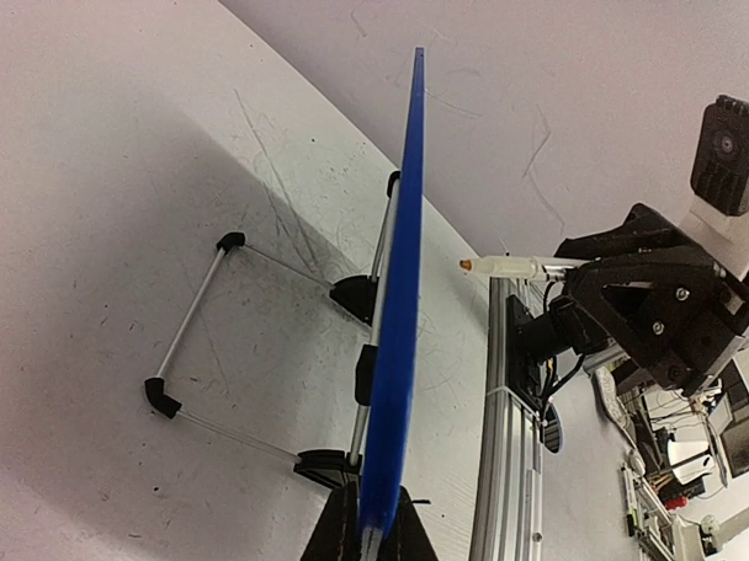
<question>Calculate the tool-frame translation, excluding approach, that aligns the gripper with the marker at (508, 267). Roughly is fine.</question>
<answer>Right: 50 millimeters, then up: 29 millimeters.</answer>
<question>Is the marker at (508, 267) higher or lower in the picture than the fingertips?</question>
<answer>Higher.</answer>
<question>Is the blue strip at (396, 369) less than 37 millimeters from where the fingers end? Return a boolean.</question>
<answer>False</answer>
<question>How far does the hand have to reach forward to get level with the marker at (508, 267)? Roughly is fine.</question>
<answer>76 millimeters.</answer>
